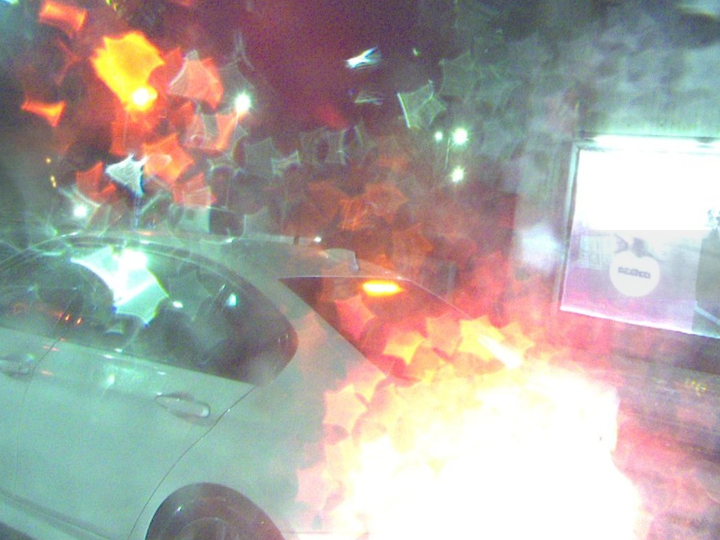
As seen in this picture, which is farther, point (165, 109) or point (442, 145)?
point (442, 145)

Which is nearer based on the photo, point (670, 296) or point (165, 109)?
point (670, 296)

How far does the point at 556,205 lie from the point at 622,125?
153cm

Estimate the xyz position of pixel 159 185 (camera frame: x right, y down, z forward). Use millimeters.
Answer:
(-3656, -1482, 12552)

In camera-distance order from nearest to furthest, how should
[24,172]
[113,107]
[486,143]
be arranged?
[486,143] → [24,172] → [113,107]

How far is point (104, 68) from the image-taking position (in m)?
63.1

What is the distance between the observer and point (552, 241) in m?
11.0

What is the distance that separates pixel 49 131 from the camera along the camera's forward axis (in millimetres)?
41187

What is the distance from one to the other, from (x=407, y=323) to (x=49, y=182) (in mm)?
52113

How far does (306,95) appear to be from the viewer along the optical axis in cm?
2857

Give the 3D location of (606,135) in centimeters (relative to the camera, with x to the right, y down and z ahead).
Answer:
(360, -190, 997)

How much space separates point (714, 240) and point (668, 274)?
0.77 m

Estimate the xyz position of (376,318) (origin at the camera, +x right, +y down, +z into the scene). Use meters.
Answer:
(0.07, 0.20, 2.92)

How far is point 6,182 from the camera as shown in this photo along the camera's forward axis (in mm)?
50706

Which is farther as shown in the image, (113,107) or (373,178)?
(373,178)

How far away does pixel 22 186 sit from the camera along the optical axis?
4849cm

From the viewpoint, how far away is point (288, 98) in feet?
93.2

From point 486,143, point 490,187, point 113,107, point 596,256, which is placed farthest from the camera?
point 113,107

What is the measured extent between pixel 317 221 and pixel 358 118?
5026 centimetres

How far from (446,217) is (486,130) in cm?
2062

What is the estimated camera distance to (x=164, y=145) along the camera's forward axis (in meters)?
12.4

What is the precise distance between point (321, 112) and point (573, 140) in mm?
20417

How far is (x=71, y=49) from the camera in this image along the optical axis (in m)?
65.4
